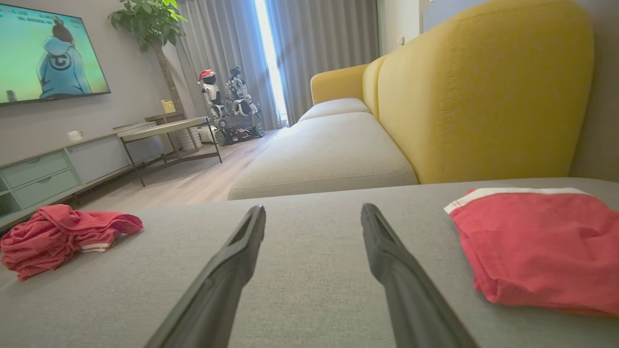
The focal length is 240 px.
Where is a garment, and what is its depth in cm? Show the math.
Position in the image: (63, 230)
Edges: (58, 204), (75, 251)
Apparent size = sqrt((75 - 58)^2 + (251 - 204)^2) = 50 px
True size: about 8.5 cm
Distance = focal length * true size / apparent size = 240 * 8.5 / 50 = 40.8 cm
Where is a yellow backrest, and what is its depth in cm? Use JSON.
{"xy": [484, 83], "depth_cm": 45.7}
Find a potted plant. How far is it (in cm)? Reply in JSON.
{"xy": [149, 18], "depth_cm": 269.2}
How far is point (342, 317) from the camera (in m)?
0.21
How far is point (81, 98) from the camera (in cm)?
221.4
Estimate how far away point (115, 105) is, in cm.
257.5
